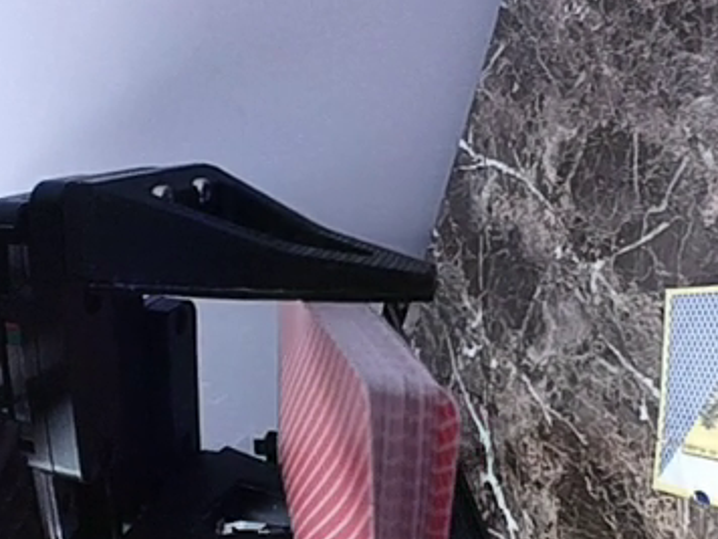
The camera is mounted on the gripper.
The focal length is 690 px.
Input: What distance is the spot at x=134, y=25 from the camera at?
Output: 50.1 cm.
Input: Find the distance between the spot at x=325, y=134 and the camera.
Output: 58.1 cm.
Input: Work out how far the spot at x=468, y=404 is from the camera's viewpoint.
Output: 50.9 cm.
Input: the depth at the spot at x=468, y=255?
Output: 53.4 cm.
Input: What's the camera's distance to the spot at x=67, y=382?
Output: 14.3 cm.
Input: What's the range from the camera to the spot at x=85, y=247?
Output: 13.8 cm.
Input: Given 30 cm, is the spot at x=29, y=69 nearer the camera than that? Reply YES or NO.
Output: NO.
